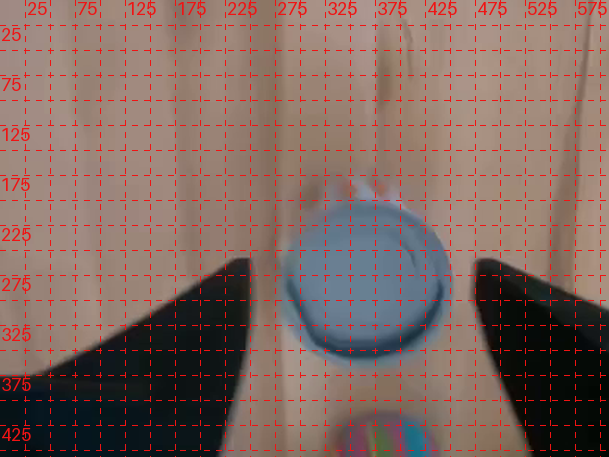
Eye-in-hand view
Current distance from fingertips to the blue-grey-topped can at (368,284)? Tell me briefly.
Approximately 73 mm.
